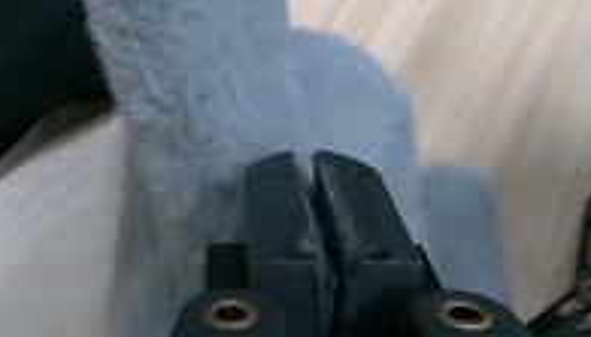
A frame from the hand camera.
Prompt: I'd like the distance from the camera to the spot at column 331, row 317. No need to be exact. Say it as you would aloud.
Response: Three inches.

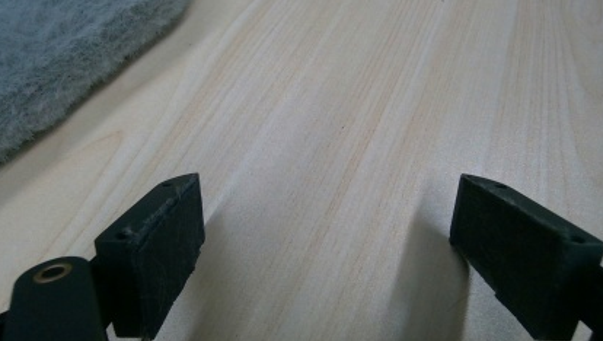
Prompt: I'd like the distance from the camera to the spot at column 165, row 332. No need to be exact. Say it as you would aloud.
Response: Four inches.

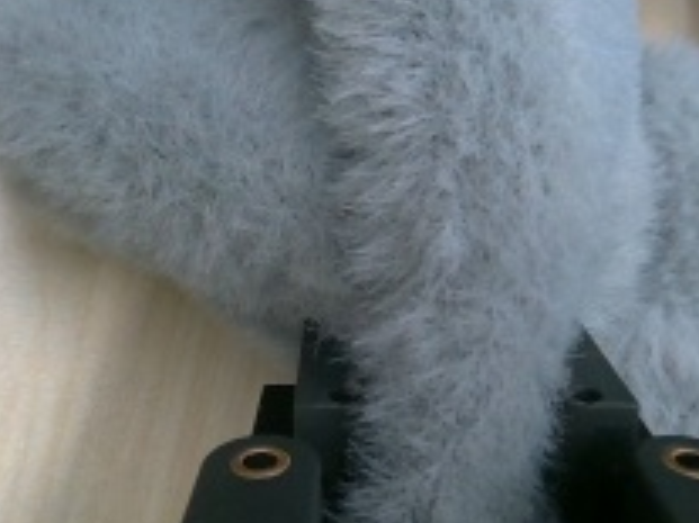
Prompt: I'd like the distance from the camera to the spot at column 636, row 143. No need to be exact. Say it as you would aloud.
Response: Four inches.

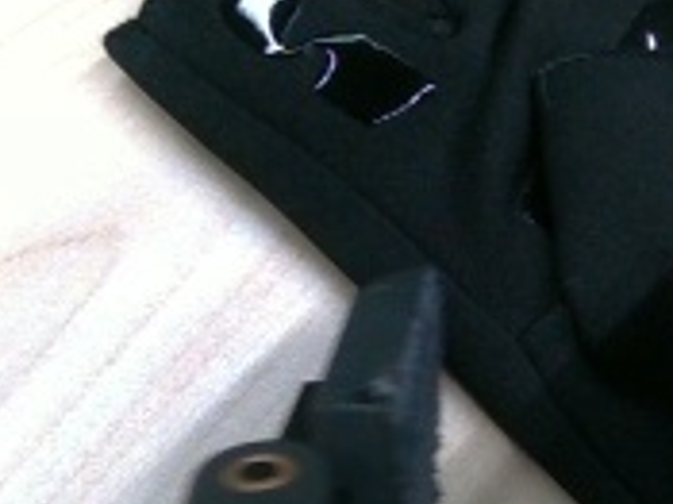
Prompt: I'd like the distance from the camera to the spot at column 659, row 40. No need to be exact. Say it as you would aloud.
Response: Five inches.

